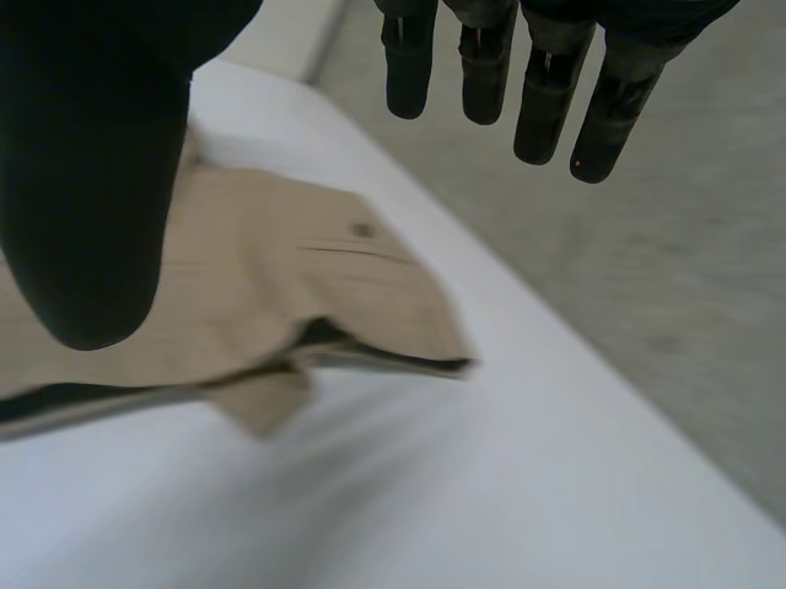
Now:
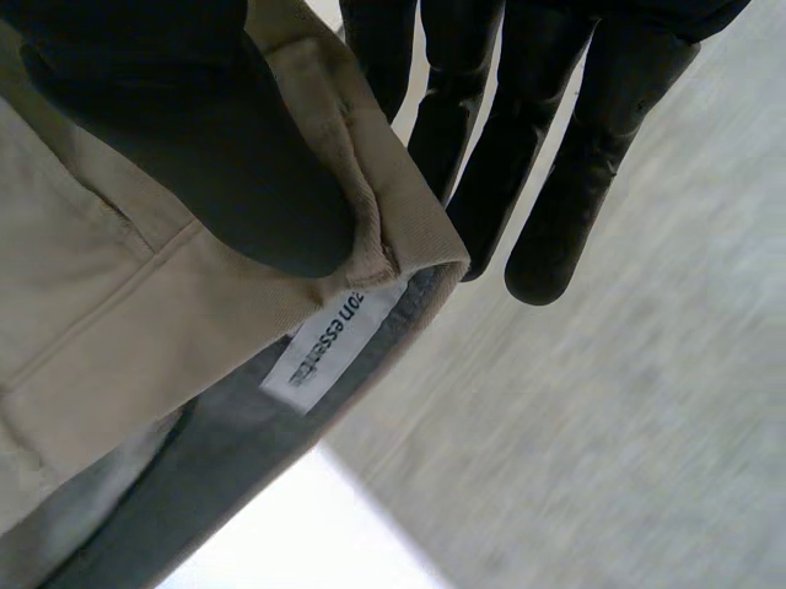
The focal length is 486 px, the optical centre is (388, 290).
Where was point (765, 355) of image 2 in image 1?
out of view
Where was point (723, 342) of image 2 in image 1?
out of view
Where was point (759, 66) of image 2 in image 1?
out of view
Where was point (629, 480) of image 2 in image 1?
out of view
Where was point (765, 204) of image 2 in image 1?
out of view
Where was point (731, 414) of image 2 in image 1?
out of view
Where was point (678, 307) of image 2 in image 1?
out of view
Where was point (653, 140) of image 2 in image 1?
out of view
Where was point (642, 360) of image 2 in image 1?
out of view
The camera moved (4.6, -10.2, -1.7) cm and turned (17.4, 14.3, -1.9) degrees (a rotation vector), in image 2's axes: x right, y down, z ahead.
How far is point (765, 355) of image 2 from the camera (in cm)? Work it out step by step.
Same point in image 1: out of view, so can't triangulate
Estimated depth ≈ 56.1 cm
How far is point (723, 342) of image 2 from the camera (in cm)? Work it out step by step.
Same point in image 1: out of view, so can't triangulate
Estimated depth ≈ 58.0 cm
